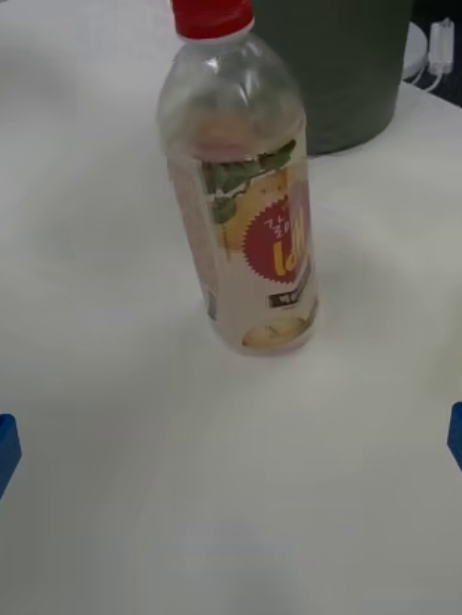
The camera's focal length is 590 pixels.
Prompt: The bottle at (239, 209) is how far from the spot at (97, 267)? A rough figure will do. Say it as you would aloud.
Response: Nineteen centimetres.

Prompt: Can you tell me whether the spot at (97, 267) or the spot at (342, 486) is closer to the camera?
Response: The spot at (342, 486).

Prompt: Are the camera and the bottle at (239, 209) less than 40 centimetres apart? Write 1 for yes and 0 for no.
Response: 1

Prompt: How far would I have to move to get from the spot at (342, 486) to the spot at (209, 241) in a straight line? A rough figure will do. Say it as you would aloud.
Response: Fourteen centimetres.

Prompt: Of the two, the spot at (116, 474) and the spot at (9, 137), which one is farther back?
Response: The spot at (9, 137).

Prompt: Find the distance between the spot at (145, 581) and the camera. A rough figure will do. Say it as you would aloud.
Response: Twenty-eight centimetres.

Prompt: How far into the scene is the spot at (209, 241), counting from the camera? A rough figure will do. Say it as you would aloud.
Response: Twenty-nine centimetres.

